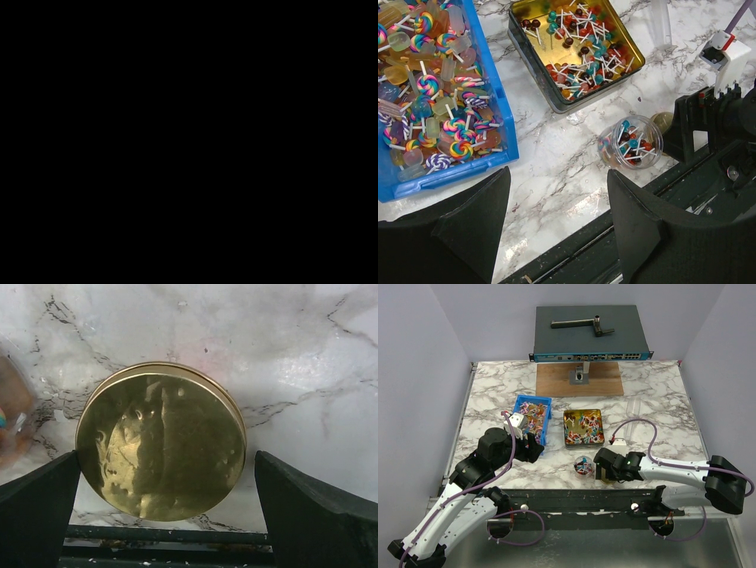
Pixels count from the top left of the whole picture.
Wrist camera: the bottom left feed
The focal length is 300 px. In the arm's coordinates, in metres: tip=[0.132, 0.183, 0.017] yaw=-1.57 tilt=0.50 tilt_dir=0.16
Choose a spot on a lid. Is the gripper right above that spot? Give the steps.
Lid: pixel (161, 441)
Going straight down, the gripper lands at: (167, 460)
Error right in the picture: about -0.001 m
Error up in the picture: about 0.015 m
Picture right, in the arm's axes = (cos(yaw), sin(yaw)) = (cos(-1.57), sin(-1.57)) = (0.001, -1.000)
Picture up, in the arm's axes = (-sin(yaw), cos(yaw)) = (1.000, 0.001)
Move = error right * picture right + error up * picture up = -0.001 * (0.001, -1.000) + 0.015 * (1.000, 0.001) = (0.015, 0.001) m
New position = tip + move = (0.132, 0.183) + (0.015, 0.001) = (0.147, 0.184) m
Length of the move = sqrt(0.015^2 + 0.001^2) = 0.015 m
Lined up (within 0.02 m)? 0.015 < 0.02, so yes
